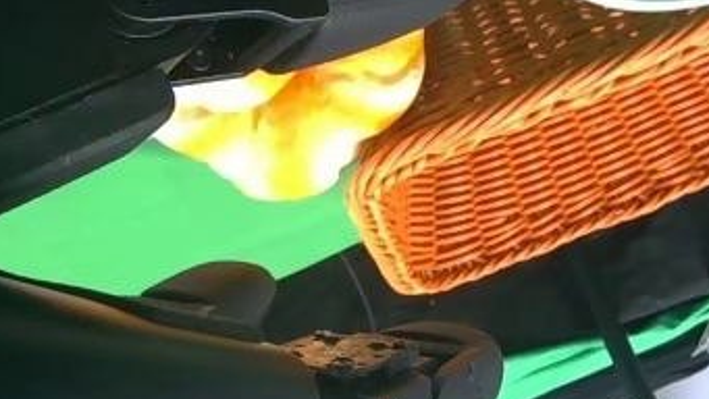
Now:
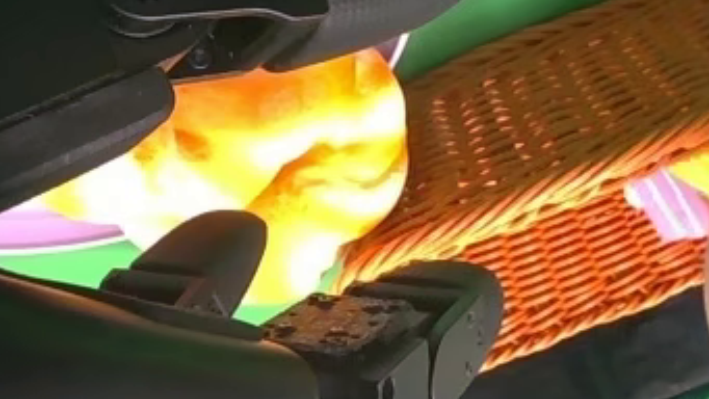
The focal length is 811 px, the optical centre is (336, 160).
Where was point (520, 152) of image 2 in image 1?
[534, 52]
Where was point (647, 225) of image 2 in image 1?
[647, 131]
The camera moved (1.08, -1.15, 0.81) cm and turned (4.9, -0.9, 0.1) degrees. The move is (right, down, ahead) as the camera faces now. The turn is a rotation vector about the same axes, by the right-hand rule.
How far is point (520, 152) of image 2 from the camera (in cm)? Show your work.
Match in image 1: (534, 52)
Lens distortion: small
Corrected for the turn = (534, 52) rotated by (-4.9, 0.9, -0.1) degrees = (546, 121)
Parallax in y = 121 - 152 = -31 px
Pixels from centre = 121 - 160 = -39 px
Depth = (focal length · move down - pixels from centre · move ahead) / parallax = (811 · (-1.15) - (-39) · 0.81) / (-31) = (-932.65 - (-31.59)) / (-31) = -901.06 / (-31) = 29.1 cm
